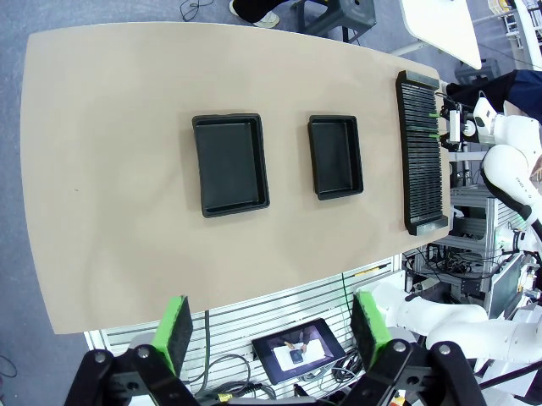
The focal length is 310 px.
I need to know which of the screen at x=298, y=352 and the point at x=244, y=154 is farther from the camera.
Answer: The screen at x=298, y=352
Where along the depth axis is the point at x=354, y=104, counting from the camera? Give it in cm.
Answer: 73.1 cm
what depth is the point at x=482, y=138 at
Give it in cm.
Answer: 62.2 cm
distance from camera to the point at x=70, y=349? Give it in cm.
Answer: 120.4 cm
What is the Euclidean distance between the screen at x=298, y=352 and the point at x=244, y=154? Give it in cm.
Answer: 56.9 cm
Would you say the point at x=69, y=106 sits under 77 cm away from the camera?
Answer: Yes
